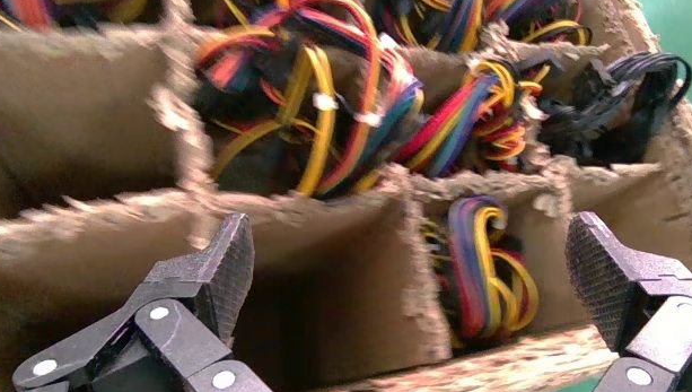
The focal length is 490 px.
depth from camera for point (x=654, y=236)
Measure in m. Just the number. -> 0.305
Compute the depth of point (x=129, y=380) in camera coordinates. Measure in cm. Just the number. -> 9.3
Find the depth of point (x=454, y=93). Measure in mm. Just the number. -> 271
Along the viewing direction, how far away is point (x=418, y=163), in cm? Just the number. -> 25.1
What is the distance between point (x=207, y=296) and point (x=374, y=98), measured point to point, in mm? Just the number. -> 125
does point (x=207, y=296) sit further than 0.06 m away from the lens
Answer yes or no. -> Yes.
